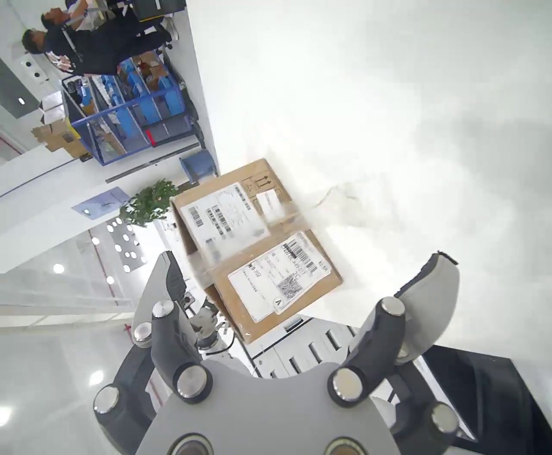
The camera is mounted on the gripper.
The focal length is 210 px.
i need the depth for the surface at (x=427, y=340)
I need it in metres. 0.075m
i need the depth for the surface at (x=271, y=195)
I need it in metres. 0.330m
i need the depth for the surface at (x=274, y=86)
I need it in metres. 0.259m
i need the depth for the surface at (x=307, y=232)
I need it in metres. 0.320m
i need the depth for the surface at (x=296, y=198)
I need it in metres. 0.343m
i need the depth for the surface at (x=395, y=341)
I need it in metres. 0.069m
